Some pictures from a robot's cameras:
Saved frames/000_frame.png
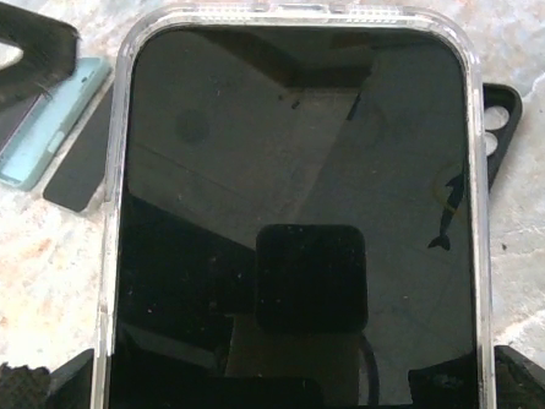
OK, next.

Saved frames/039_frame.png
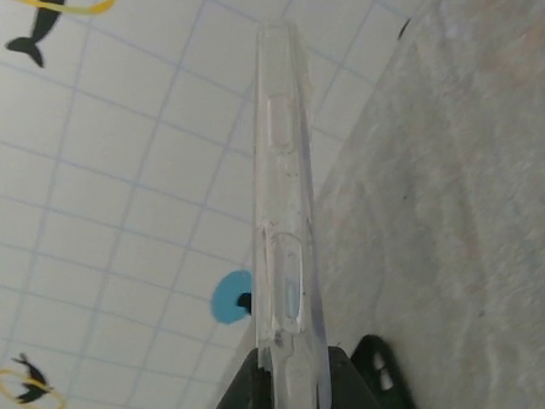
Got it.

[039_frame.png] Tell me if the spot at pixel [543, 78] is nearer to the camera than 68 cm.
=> yes
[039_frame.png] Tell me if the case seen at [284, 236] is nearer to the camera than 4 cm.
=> no
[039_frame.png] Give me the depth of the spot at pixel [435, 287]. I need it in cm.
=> Somewhere near 30.8 cm.
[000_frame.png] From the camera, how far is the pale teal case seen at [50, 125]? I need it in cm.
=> The depth is 47.4 cm.
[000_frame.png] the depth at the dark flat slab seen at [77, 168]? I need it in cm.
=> Maybe 40.4 cm.
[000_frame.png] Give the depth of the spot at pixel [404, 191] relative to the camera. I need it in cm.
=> The camera is 9.1 cm from the spot at pixel [404, 191].
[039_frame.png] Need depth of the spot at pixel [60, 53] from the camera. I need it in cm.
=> Estimated at 46.9 cm.
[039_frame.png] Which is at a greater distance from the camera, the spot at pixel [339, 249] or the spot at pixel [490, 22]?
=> Looks like the spot at pixel [339, 249].
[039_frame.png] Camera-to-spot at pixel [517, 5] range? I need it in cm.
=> Roughly 31.6 cm from the viewpoint.
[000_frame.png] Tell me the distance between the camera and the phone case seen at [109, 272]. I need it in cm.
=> I'd estimate 9.1 cm.
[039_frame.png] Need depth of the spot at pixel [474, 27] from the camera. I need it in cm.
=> Estimated at 35.5 cm.
